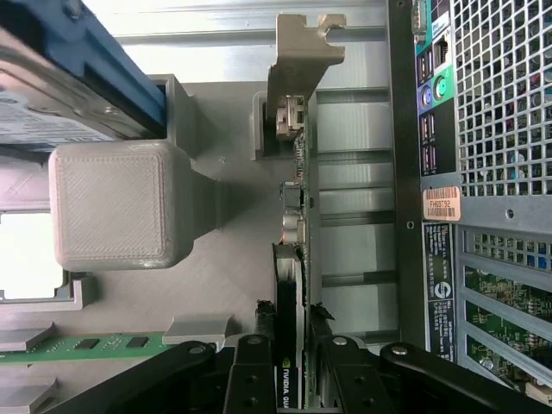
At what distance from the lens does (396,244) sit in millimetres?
211

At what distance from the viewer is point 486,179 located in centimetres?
14.7

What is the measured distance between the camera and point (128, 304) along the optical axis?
213 millimetres

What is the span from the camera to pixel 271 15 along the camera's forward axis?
21.6 centimetres

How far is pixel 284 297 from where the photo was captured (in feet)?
0.446

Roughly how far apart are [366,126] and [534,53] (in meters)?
0.108

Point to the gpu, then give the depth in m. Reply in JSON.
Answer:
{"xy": [297, 216], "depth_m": 0.148}

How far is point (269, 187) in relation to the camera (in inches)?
8.46

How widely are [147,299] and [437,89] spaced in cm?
20.9

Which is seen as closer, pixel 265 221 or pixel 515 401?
pixel 515 401

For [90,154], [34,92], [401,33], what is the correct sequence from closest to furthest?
[90,154] → [34,92] → [401,33]

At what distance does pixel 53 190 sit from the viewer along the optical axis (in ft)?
0.239

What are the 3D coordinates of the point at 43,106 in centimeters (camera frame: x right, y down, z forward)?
(-8.2, -3.7, 11.9)

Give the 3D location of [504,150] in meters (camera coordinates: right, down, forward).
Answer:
(0.092, -0.024, 0.134)

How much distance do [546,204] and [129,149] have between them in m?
0.132

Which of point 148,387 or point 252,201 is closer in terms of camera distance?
point 148,387

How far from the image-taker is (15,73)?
91 millimetres

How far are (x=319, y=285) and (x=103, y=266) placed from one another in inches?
6.53
